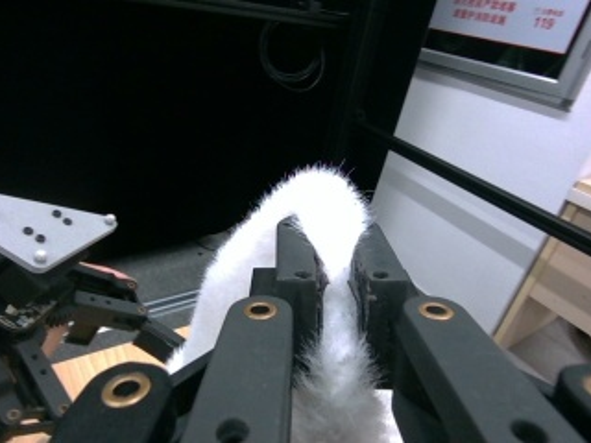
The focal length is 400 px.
the depth at the surface at <335, 28> in feet? Round it. Number only. Answer: 4
How long would a straight line from the surface at <335, 28> to the surface at <560, 191> be in feet? Round it. Number only. Answer: 3
which one is more distant the surface at <191, 290> or the surface at <37, 143> Answer: surface at <191, 290>
